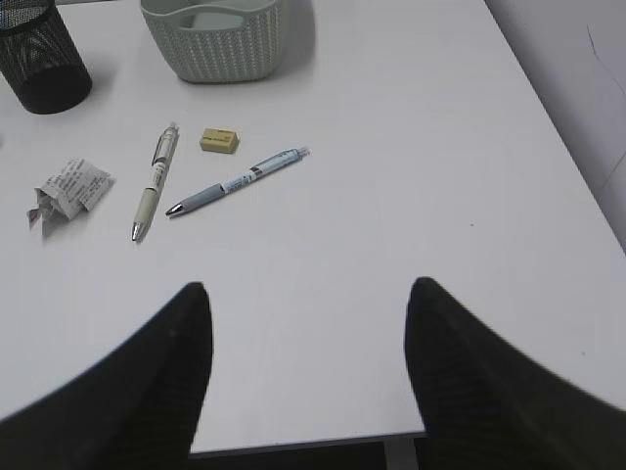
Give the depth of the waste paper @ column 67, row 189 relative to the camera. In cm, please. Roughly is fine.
~41cm.
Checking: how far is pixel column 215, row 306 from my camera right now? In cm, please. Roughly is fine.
~37cm.
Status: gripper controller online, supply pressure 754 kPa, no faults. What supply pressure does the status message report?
The reported supply pressure is 754 kPa.
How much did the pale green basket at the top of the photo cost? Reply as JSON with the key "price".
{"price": "can't tell from the photo"}
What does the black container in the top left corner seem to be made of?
Black mesh, probably metal
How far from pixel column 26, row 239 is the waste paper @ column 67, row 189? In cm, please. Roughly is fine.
~6cm.
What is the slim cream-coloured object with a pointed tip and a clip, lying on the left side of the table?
It is a pen.
